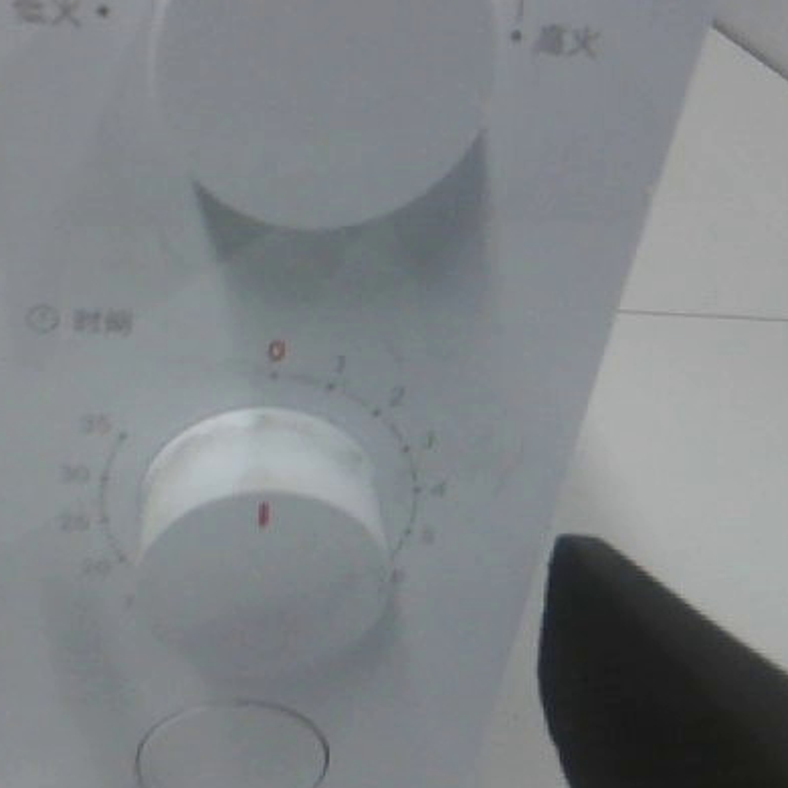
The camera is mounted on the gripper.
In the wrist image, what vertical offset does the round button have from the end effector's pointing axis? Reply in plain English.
Nudge it 5.5 cm down.
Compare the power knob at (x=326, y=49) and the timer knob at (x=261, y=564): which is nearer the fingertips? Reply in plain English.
Closest is the timer knob.
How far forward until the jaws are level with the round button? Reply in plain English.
Approximately 3.2 cm.
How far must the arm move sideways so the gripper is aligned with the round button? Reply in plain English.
0.6 cm to the left.
